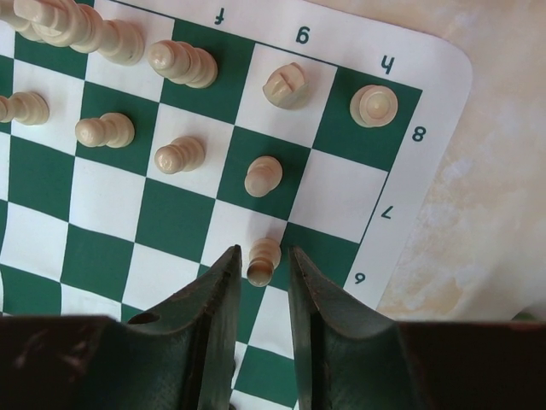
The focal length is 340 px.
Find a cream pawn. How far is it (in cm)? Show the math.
Position in the image: (113, 130)
Edge pixels: (75, 130), (134, 130)
Size in the image = 134 - 75 = 59 px
Physical size ≈ 2.6 cm
Distance from the camera = focal length * physical size / size in the image = 340 * 2.6 / 59 = 15.0 cm
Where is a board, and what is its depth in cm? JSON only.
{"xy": [105, 234], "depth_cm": 17.7}
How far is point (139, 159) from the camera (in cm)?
16.4
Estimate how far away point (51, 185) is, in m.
0.17
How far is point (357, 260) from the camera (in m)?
0.17
